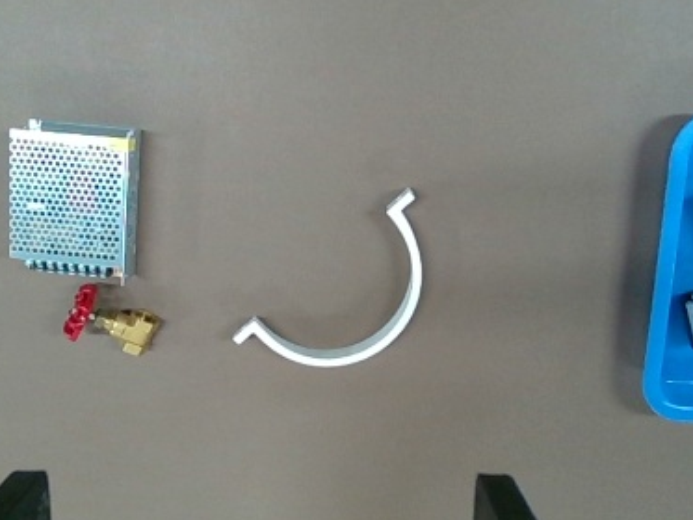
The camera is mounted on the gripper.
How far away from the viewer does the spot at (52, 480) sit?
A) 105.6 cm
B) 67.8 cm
B) 67.8 cm
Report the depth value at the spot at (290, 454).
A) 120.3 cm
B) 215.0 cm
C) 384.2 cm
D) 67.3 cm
D) 67.3 cm
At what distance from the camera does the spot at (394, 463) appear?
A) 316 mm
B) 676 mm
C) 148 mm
B) 676 mm
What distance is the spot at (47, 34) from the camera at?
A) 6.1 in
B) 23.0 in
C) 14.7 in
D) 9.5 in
B) 23.0 in
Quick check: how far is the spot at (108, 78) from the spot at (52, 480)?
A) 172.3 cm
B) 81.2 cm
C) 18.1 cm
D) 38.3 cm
D) 38.3 cm
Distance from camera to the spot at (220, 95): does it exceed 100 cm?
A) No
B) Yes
A) No
